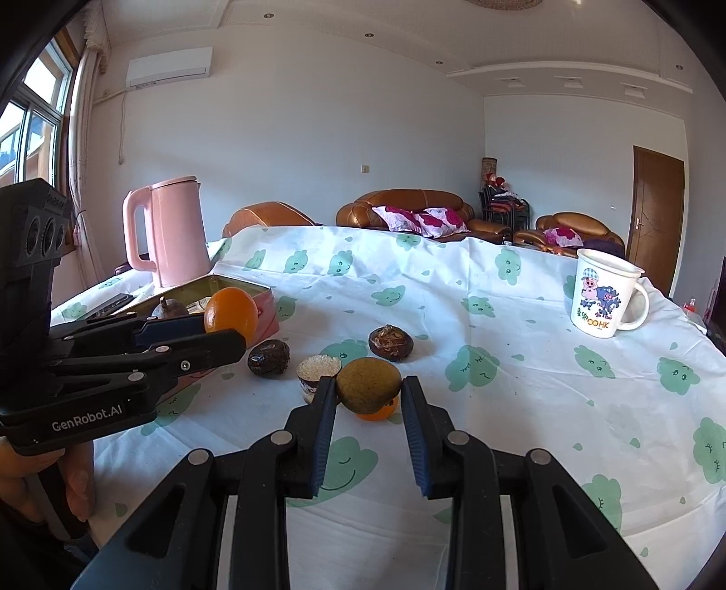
farther from camera (the point at (x=546, y=430) vs the point at (x=244, y=471)): point at (x=546, y=430)
the white cartoon mug camera range (inches): 9.6
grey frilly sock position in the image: Not in this picture
brownish-yellow fruit (x, y): (x=369, y=385)
pink kettle position in the image: (x=174, y=231)
